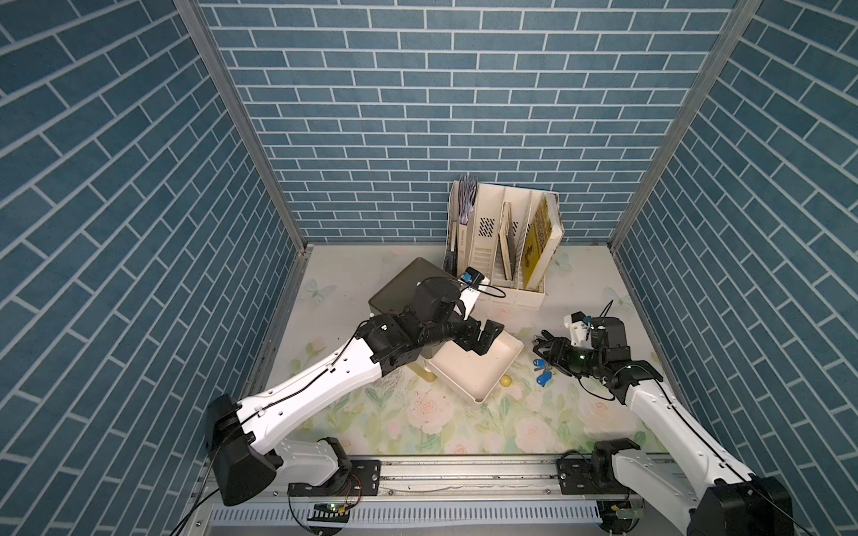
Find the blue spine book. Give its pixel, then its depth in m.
(466, 206), 0.901 m
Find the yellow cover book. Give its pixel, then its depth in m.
(547, 232), 0.916 m
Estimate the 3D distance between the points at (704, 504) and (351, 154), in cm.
106.1
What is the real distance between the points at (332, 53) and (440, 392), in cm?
88.9
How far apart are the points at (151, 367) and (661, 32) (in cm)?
129.4
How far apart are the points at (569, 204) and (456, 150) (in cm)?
44.3
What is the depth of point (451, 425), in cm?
83.0
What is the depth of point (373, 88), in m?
0.848
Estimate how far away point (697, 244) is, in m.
0.864
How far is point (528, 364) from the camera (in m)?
0.938
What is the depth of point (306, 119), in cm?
90.8
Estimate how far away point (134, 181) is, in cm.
59.2
